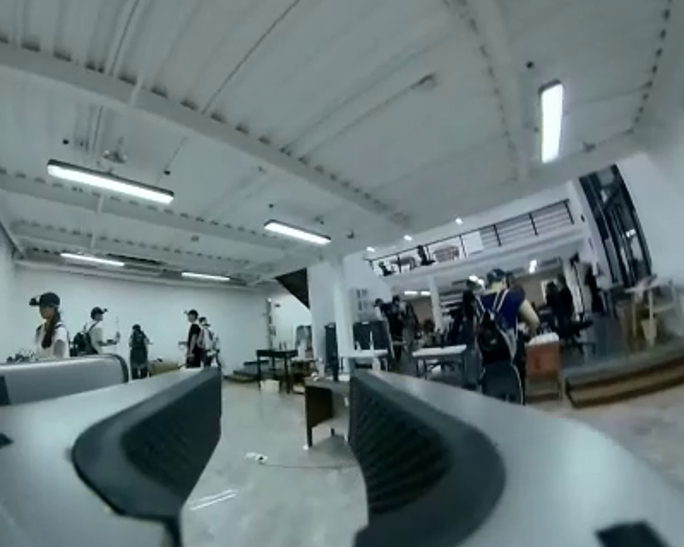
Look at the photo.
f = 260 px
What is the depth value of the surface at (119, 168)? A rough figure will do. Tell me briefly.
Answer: 1.9 m or so.
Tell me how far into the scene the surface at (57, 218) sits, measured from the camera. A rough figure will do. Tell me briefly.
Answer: The depth is 2.3 m.
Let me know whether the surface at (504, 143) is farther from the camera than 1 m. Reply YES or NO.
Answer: YES
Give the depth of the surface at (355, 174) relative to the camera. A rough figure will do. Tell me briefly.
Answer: 2.9 m.
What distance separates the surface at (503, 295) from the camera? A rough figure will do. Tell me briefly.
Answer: Depth: 2.2 m.
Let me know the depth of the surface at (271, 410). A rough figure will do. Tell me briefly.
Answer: That's 3.9 m.
